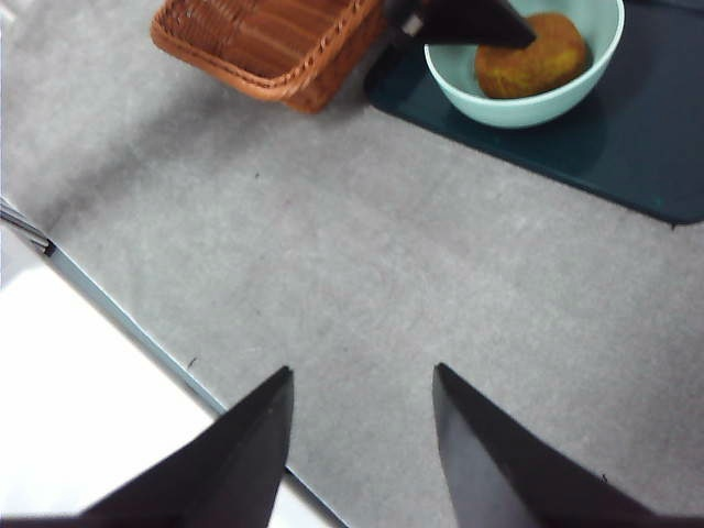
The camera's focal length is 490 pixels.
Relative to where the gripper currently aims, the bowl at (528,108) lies 10.0 centimeters right and 5.0 centimeters up.
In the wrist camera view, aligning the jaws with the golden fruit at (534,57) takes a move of 11.0 centimeters right and 7.9 centimeters up.
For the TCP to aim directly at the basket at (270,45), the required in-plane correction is 8.3 centimeters left and 9.2 centimeters up.
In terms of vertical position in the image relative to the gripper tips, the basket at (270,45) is further up.
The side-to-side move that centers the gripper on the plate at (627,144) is 17.1 centimeters right.
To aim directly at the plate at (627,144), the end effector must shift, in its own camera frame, up.
